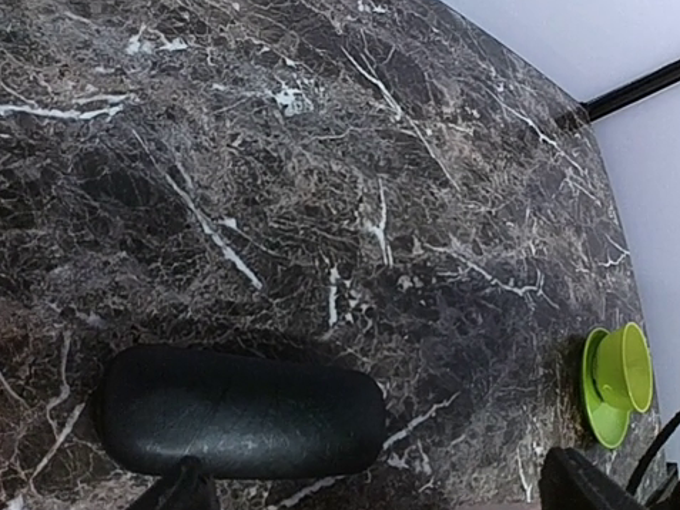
<question>Compare the depth of the spot at (194, 118) and the spot at (194, 433); which is closer to the camera?</question>
<answer>spot at (194, 433)</answer>
<question>What's the camera depth reading for the spot at (615, 476) in inches?</question>
<answer>20.3</answer>
<question>Can you measure the spot at (615, 476) to the spot at (194, 118) in inches?</question>
<answer>24.4</answer>
<question>The spot at (310, 342) from the spot at (66, 490), distance in inches?</question>
<answer>6.5</answer>
